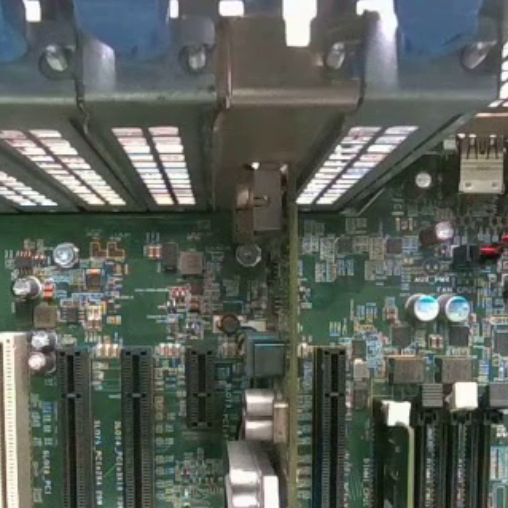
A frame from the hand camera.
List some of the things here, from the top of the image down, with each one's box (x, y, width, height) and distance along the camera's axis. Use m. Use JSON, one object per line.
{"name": "silver cylindrical capacitor", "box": [406, 295, 34, 28], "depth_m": 0.198}
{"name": "silver cylindrical capacitor", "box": [438, 295, 33, 28], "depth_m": 0.199}

